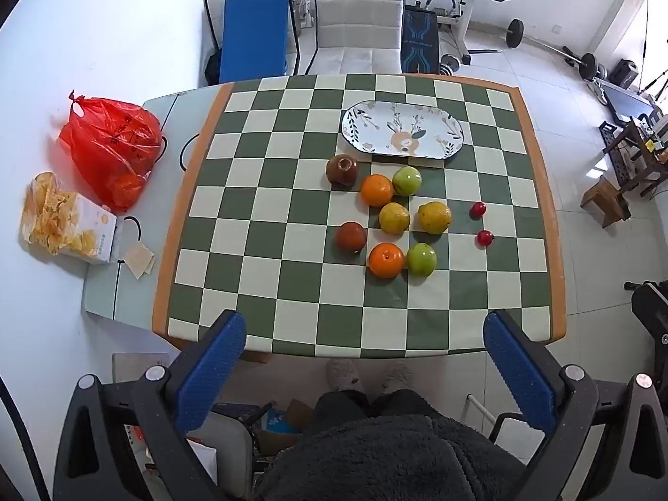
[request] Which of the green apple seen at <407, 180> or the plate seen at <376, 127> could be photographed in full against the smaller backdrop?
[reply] The green apple
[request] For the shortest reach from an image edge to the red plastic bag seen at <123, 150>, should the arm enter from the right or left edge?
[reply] Left
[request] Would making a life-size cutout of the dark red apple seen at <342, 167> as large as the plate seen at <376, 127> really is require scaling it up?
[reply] Yes
